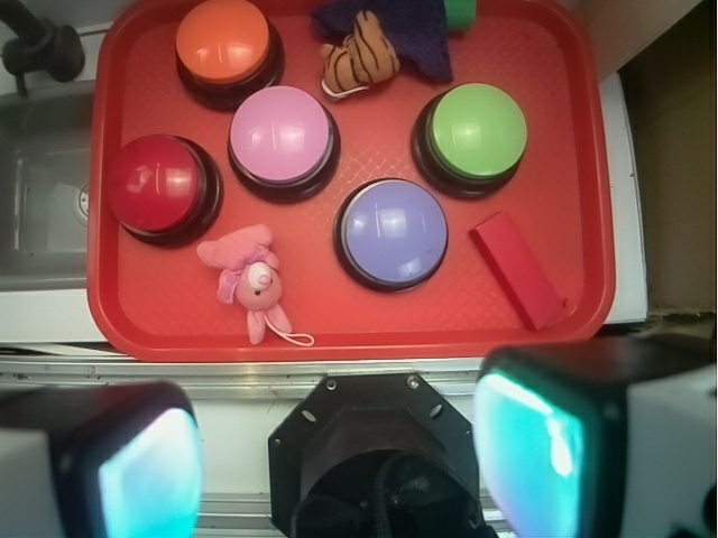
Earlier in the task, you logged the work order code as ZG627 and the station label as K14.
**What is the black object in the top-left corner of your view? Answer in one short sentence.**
It looks like a black faucet over a sink.

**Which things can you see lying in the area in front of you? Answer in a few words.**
Five round buttons, two plush toys, dark cloth, green object, red block

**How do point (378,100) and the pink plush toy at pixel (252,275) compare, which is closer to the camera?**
Pretty sure it's the pink plush toy at pixel (252,275).

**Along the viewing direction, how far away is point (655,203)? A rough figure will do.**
11 inches or so.

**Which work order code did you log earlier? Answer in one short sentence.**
The work order code I logged was ZG627.

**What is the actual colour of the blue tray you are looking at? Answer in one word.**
Red

